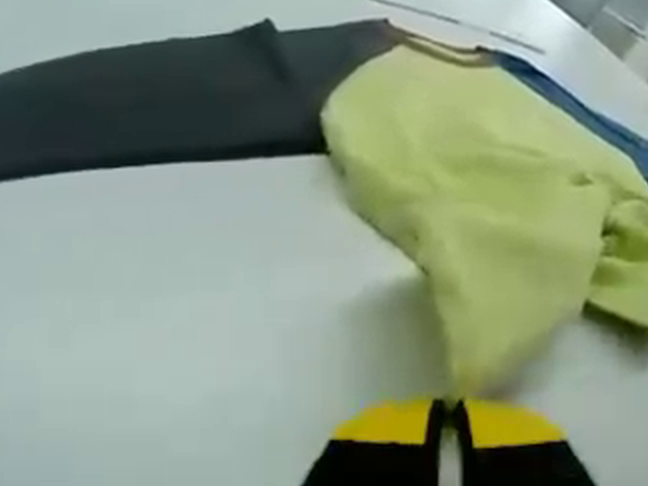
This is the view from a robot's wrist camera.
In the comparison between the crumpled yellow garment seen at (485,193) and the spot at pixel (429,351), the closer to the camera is the spot at pixel (429,351).
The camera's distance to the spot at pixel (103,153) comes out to 19.4 cm.
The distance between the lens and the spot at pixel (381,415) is 10.8 cm.
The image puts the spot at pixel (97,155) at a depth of 19.2 cm.
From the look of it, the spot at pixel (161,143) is 20.8 cm from the camera.
